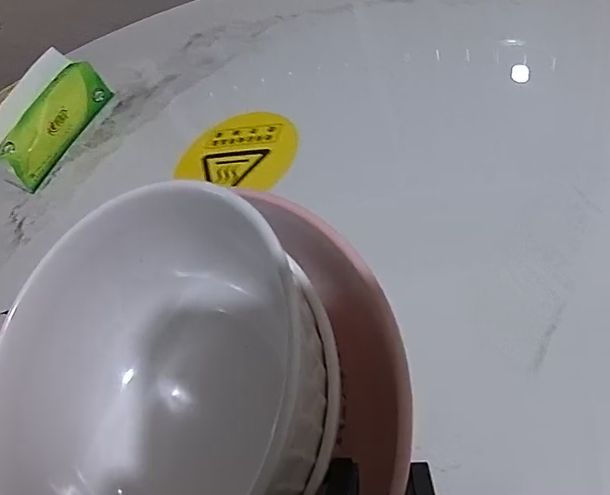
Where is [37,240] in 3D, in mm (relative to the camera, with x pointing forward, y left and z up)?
(383, 244, 18)

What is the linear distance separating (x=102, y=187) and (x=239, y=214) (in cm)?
31.2

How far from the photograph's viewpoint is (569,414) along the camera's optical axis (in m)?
0.184

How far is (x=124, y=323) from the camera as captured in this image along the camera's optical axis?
0.504 feet

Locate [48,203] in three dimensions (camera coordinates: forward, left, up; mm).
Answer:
(408, 247, 54)

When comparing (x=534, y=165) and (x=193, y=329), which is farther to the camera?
(x=534, y=165)

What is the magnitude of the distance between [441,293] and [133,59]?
1.529ft

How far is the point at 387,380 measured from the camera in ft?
0.361

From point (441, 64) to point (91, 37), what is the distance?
3.848 feet

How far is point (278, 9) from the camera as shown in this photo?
0.465 meters

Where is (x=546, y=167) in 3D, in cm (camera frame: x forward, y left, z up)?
(26.1, -14.4, 5.5)

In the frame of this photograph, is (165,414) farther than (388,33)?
No

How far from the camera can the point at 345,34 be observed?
0.399m

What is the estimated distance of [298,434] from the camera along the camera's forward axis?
91mm

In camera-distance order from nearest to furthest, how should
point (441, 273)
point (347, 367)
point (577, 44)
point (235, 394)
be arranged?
point (347, 367), point (235, 394), point (441, 273), point (577, 44)

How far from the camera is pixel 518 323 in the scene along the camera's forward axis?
21.6cm

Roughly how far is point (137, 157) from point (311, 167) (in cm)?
17.0

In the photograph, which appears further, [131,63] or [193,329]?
[131,63]

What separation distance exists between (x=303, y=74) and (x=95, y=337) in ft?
0.964

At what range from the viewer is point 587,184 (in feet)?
0.810

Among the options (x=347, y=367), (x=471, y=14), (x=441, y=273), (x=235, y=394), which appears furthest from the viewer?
(x=471, y=14)

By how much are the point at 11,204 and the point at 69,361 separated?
1.275ft

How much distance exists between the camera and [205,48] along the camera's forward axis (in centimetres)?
46.2
